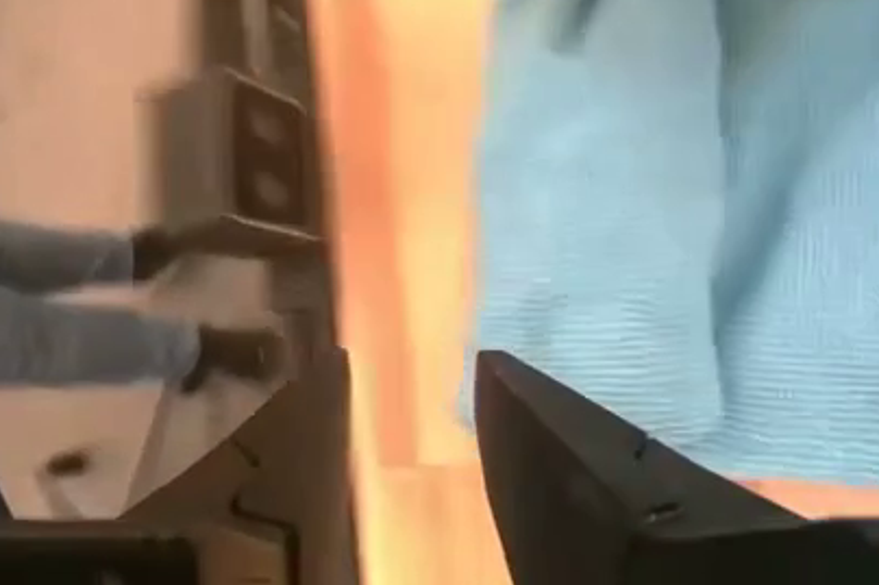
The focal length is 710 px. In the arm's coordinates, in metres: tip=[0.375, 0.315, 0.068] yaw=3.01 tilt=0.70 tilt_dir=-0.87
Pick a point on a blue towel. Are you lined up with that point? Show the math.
Blue towel: at (760, 144)
Going straight down, the gripper lands at: (536, 353)
Offset right in the image ≈ 0.048 m
Offset up in the image ≈ 0.045 m
Image right, in the arm's axes = (cos(yaw), sin(yaw)) = (cos(3.01), sin(3.01)) = (-0.991, 0.131)
Image up, in the arm's axes = (-sin(yaw), cos(yaw)) = (-0.131, -0.991)
Move = offset right · image right + offset up · image up = 0.048 · (-0.991, 0.131) + 0.045 · (-0.131, -0.991) = (-0.053, -0.038) m
New position = tip + move = (0.375, 0.315) + (-0.053, -0.038) = (0.322, 0.277) m
Length of the move = √((-0.053)² + (-0.038)²) = 0.065 m
Lined up (within 0.02 m)? 0.065 ≥ 0.02, so no
